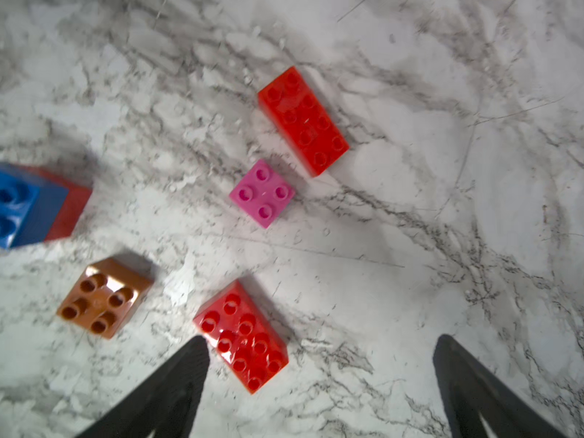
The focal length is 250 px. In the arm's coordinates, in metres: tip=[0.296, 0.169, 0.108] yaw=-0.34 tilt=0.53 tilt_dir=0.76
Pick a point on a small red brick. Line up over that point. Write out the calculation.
Small red brick: pixel (71, 212)
Spot straight below the gripper: (292, 283)
Offset right in the image ≈ -0.134 m
Offset up in the image ≈ 0.050 m
Image right, in the arm's axes = (cos(yaw), sin(yaw)) = (cos(-0.34), sin(-0.34)) = (0.943, -0.333)
Image up, in the arm's axes = (-sin(yaw), cos(yaw)) = (0.333, 0.943)
Move = offset right × image right + offset up × image up = -0.134 × (0.943, -0.333) + 0.050 × (0.333, 0.943) = (-0.110, 0.092) m
Goal = tip + move = (0.296, 0.169) + (-0.110, 0.092) = (0.186, 0.261) m
Distance to move = √((-0.110)² + 0.092²) = 0.143 m
Lined up to begin with (within 0.02 m)? 0.143 ≥ 0.02, so no
